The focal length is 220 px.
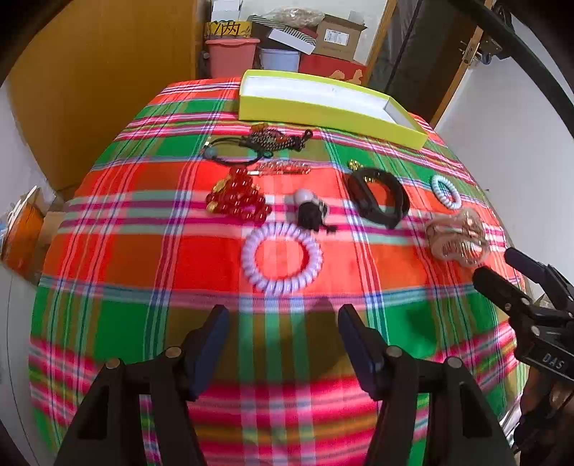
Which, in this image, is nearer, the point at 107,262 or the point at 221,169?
the point at 107,262

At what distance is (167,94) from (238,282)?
1.206 feet

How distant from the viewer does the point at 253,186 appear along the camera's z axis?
0.528ft

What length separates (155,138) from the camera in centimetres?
20.1

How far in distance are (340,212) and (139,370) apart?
6.84 inches

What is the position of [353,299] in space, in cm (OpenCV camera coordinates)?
(4.6, 3.3, 14.1)

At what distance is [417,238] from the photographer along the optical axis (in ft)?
0.590

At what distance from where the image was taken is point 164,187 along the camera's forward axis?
165 millimetres

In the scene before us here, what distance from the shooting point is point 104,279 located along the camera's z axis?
0.387 ft

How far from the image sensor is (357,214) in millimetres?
181

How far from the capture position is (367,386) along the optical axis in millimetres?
70

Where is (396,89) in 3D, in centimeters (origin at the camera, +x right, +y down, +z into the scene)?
(96.7, -139.1, 133.8)

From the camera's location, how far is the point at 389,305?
0.466ft

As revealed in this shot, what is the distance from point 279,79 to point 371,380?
1.375ft

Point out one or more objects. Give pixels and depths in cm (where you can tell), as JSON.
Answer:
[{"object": "black-and-white charm", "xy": [310, 212], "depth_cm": 15.0}, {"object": "white coil tie", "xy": [446, 192]}, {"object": "red bead bracelet", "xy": [239, 199]}, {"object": "lilac coil hair tie", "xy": [282, 262]}, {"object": "black band", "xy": [377, 197]}, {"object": "yellow-green open box", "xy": [323, 108], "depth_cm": 22.4}]

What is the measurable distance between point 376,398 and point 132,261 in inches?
6.44

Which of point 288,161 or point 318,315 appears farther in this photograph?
point 288,161

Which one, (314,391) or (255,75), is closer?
(314,391)
